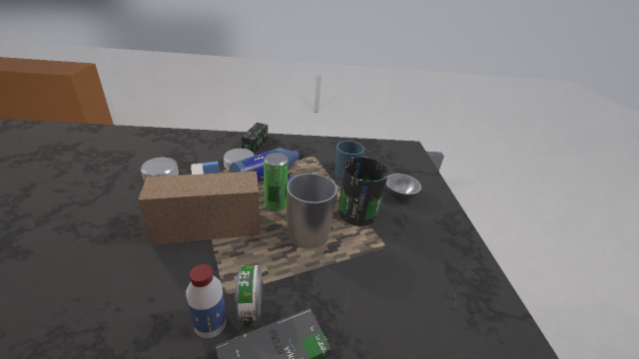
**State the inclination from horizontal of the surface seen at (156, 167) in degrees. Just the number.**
0

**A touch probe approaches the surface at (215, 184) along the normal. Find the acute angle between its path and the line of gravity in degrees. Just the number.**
0

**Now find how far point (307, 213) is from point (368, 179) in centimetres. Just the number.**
22.7

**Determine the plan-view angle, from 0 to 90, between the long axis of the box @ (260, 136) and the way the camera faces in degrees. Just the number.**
12

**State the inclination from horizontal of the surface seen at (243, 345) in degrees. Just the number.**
0

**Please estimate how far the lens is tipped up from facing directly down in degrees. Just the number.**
56

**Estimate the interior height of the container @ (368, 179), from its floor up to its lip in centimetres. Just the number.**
12.2

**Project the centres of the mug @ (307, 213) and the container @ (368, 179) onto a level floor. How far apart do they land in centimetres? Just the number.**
14.3

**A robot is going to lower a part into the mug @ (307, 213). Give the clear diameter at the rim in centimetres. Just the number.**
9.4

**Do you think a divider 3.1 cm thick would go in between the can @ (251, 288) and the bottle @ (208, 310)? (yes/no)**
no

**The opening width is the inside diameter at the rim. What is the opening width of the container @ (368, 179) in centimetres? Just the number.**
9.5

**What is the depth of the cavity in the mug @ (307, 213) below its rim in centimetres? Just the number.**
12.3

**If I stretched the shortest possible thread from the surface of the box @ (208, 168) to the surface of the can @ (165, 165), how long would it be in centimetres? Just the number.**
5.1

